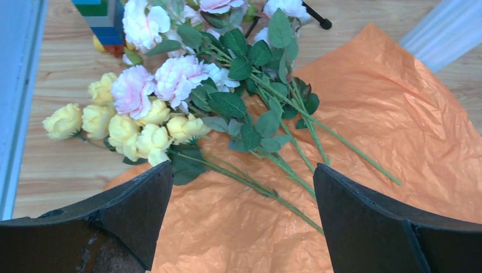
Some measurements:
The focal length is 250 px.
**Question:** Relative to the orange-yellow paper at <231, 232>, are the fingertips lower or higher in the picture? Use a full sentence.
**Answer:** In the picture, the fingertips appear higher than the orange-yellow paper at <231, 232>.

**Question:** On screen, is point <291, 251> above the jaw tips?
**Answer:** No.

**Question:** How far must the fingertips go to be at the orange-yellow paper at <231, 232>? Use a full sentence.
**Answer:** The orange-yellow paper at <231, 232> sits 22.1 centimetres from the gripper's fingertips.

